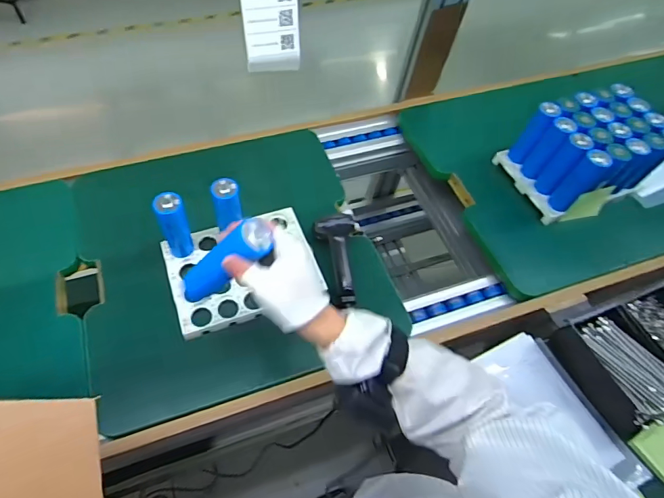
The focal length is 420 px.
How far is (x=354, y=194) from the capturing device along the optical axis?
1372mm

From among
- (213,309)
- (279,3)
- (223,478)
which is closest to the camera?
(279,3)

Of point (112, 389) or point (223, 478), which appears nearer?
point (112, 389)

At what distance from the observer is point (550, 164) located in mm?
820

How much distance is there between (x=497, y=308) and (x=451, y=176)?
0.289 meters

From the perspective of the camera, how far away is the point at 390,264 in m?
1.354

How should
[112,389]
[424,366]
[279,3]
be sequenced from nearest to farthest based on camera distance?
[279,3] → [424,366] → [112,389]

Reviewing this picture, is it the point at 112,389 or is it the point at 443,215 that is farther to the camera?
the point at 443,215

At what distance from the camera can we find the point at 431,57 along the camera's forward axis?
3.230ft

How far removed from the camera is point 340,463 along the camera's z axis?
128.5cm

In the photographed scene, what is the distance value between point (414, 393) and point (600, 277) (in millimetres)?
560

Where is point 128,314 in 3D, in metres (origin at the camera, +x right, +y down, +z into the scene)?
(-0.391, 0.125, 0.775)

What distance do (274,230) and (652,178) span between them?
0.799 m

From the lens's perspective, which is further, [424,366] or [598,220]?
[598,220]

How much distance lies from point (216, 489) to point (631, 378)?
1.129 m

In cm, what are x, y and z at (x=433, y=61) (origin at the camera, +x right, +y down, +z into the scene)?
(22.8, -43.0, 98.7)

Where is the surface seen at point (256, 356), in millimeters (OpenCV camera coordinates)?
(-151, 214, 824)

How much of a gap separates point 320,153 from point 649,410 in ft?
2.171

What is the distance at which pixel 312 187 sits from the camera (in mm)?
813

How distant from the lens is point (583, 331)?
70.8cm

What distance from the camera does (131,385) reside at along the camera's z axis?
754 mm

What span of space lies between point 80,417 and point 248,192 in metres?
0.514

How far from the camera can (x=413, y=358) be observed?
0.458 meters
